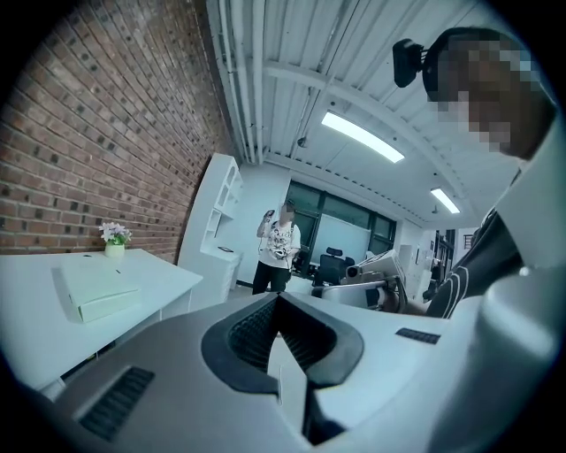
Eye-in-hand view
(1) I need to know: is the surface at (236, 193) nearer the camera than the surface at (395, 189) is? (yes/no)
Solution: yes
(2) Checking: how far is the surface at (287, 135) from my camera right now? Tell me briefly.
Solution: Depth: 7.1ft.
(3) Q: distance between the surface at (236, 193) and the surface at (210, 194)? Tell me briefly.
Solution: Approximately 2.5ft.
(4) How far back from the lens is the surface at (317, 146)? Tell me briefly.
Solution: The camera is 7.2ft from the surface at (317, 146).
(5) How far is the surface at (325, 283) from where the picture was taken? Tell me briefly.
Solution: Approximately 8.2ft.
